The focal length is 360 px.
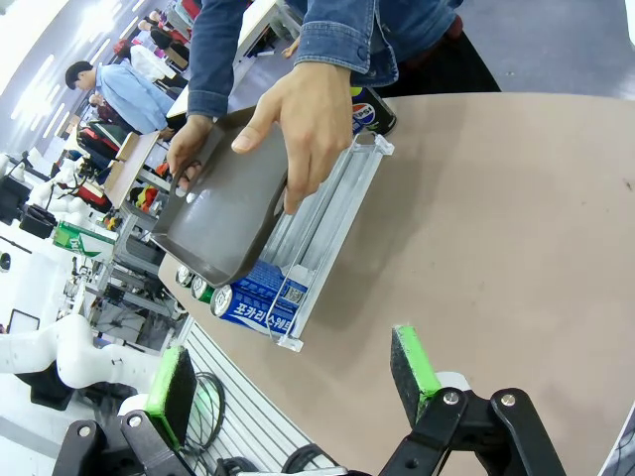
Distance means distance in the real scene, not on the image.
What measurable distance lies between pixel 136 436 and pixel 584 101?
580 mm

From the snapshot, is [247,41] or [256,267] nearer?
[256,267]

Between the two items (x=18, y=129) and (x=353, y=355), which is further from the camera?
(x=18, y=129)

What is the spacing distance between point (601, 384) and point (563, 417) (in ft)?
0.172

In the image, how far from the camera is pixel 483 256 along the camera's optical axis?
416 mm

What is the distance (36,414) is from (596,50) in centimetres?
471.1

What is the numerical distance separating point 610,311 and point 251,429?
73.7 cm

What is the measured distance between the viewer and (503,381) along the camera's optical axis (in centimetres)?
33.9

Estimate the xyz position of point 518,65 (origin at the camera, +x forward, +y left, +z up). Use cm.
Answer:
(151.1, -103.6, 95.4)

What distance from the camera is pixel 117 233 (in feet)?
7.937

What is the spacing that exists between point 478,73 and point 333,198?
22.17 inches

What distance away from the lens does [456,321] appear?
0.406 meters

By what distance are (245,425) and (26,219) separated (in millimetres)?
641

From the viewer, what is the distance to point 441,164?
1.700 ft

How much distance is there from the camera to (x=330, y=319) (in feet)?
1.769

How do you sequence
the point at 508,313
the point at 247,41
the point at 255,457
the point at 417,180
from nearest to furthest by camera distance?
the point at 508,313 → the point at 417,180 → the point at 255,457 → the point at 247,41

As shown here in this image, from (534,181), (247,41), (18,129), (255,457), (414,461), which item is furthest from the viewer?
(18,129)

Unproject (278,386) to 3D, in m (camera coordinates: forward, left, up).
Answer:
(0.552, 0.066, -0.221)

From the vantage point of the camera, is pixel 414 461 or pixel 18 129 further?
pixel 18 129

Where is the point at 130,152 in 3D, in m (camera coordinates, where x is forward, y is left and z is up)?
(2.542, 1.507, 0.772)

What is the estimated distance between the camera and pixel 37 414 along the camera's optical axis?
88.49 inches

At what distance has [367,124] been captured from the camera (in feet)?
2.004

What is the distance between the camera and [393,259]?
1.669 ft
